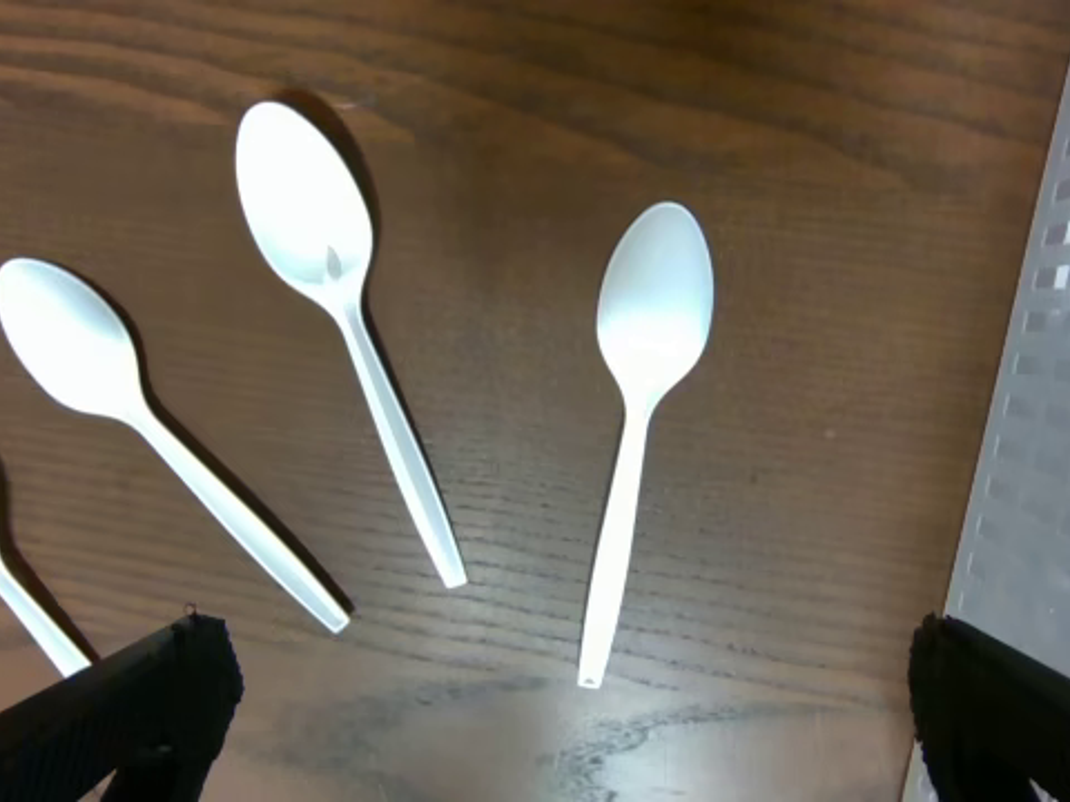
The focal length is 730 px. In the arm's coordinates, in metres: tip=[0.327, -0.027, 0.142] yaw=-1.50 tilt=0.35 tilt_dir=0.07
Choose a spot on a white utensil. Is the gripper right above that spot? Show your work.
White utensil: pixel (306, 212)
Spot straight below the gripper: (559, 454)
Offset right in the picture ≈ -0.083 m
Offset up in the picture ≈ 0.079 m
Picture right, in the arm's axes = (cos(yaw), sin(yaw)) = (cos(-1.50), sin(-1.50)) = (0.071, -0.997)
Picture up, in the arm's axes = (-sin(yaw), cos(yaw)) = (0.997, 0.071)
Move = offset right × picture right + offset up × picture up = -0.083 × (0.071, -0.997) + 0.079 × (0.997, 0.071) = (0.073, 0.088) m
Target = tip + move = (0.327, -0.027) + (0.073, 0.088) = (0.400, 0.061) m
Length of the move = √(0.073² + 0.088²) = 0.114 m
Lined up (within 0.02 m)? 0.114 ≥ 0.02, so no
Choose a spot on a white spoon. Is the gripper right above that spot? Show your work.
White spoon: pixel (63, 330)
Spot straight below the gripper: (559, 454)
Offset right in the picture ≈ -0.169 m
Offset up in the picture ≈ 0.041 m
Picture right, in the arm's axes = (cos(yaw), sin(yaw)) = (cos(-1.50), sin(-1.50)) = (0.071, -0.997)
Picture up, in the arm's axes = (-sin(yaw), cos(yaw)) = (0.997, 0.071)
Move = offset right × picture right + offset up × picture up = -0.169 × (0.071, -0.997) + 0.041 × (0.997, 0.071) = (0.029, 0.171) m
Target = tip + move = (0.327, -0.027) + (0.029, 0.171) = (0.356, 0.144) m
Length of the move = √(0.029² + 0.171²) = 0.173 m
Lined up (within 0.02 m)? 0.173 ≥ 0.02, so no
